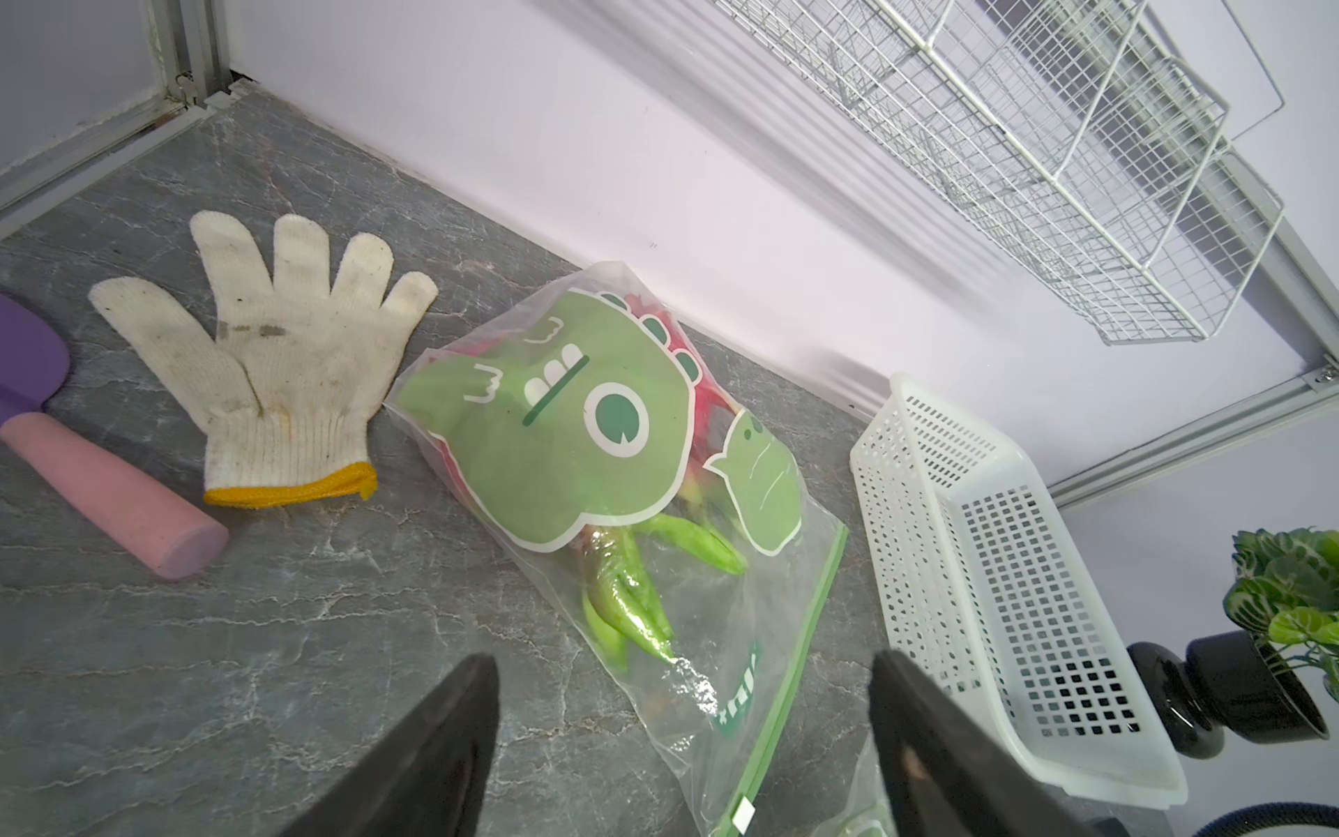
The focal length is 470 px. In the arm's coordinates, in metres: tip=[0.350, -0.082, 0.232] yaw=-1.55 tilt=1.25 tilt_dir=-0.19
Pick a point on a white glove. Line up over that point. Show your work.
White glove: pixel (281, 388)
Where the gripper would land: (446, 781)
Offset right in the picture ≈ -0.149 m
Offset up in the picture ≈ 0.167 m
Picture right, in the arm's axes = (cos(yaw), sin(yaw)) = (cos(-1.55), sin(-1.55)) = (0.021, -1.000)
Picture up, in the arm's axes = (-sin(yaw), cos(yaw)) = (1.000, 0.021)
Move = offset right × picture right + offset up × picture up = -0.149 × (0.021, -1.000) + 0.167 × (1.000, 0.021) = (0.164, 0.153) m
New position = tip + move = (0.350, -0.082) + (0.164, 0.153) = (0.514, 0.071) m
Length of the move = √(0.164² + 0.153²) = 0.224 m
Lined up already (within 0.02 m)? 0.224 ≥ 0.02, so no
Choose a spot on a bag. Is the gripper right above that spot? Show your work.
Bag: pixel (630, 483)
Where the gripper would land: (446, 781)
Offset right in the picture ≈ 0.045 m
Offset up in the picture ≈ 0.127 m
Picture right, in the arm's axes = (cos(yaw), sin(yaw)) = (cos(-1.55), sin(-1.55)) = (0.021, -1.000)
Picture up, in the arm's axes = (-sin(yaw), cos(yaw)) = (1.000, 0.021)
Move = offset right × picture right + offset up × picture up = 0.045 × (0.021, -1.000) + 0.127 × (1.000, 0.021) = (0.128, -0.042) m
New position = tip + move = (0.350, -0.082) + (0.128, -0.042) = (0.478, -0.124) m
Length of the move = √(0.128² + (-0.042)²) = 0.135 m
Lined up (within 0.02 m)? 0.135 ≥ 0.02, so no
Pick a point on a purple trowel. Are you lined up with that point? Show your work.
Purple trowel: pixel (150, 521)
Where the gripper would land: (446, 781)
Offset right in the picture ≈ -0.152 m
Offset up in the picture ≈ 0.074 m
Picture right, in the arm's axes = (cos(yaw), sin(yaw)) = (cos(-1.55), sin(-1.55)) = (0.021, -1.000)
Picture up, in the arm's axes = (-sin(yaw), cos(yaw)) = (1.000, 0.021)
Move = offset right × picture right + offset up × picture up = -0.152 × (0.021, -1.000) + 0.074 × (1.000, 0.021) = (0.071, 0.154) m
New position = tip + move = (0.350, -0.082) + (0.071, 0.154) = (0.421, 0.072) m
Length of the move = √(0.071² + 0.154²) = 0.170 m
Lined up (within 0.02 m)? 0.170 ≥ 0.02, so no
